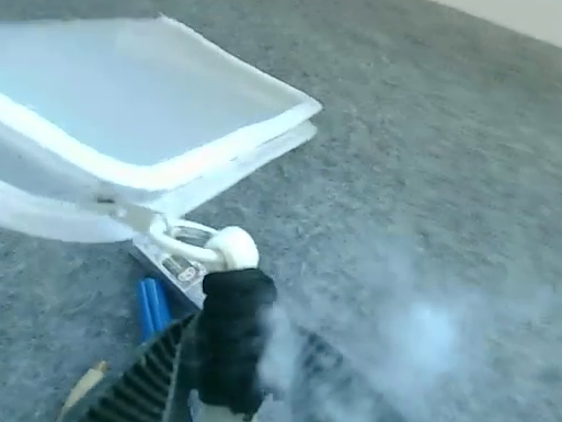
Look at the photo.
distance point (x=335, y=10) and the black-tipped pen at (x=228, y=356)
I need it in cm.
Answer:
Approximately 37.6 cm.
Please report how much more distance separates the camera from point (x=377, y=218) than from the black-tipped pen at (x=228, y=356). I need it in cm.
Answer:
Approximately 17.1 cm.
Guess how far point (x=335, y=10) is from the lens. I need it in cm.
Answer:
Approximately 42.4 cm.
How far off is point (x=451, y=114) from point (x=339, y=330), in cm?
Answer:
Approximately 19.5 cm.
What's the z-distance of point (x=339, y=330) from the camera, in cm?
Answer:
Approximately 23.4 cm.
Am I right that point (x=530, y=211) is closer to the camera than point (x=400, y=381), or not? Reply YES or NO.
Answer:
NO.
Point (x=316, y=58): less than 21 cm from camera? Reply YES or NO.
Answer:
NO.
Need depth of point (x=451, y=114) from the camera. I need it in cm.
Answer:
Approximately 35.3 cm.
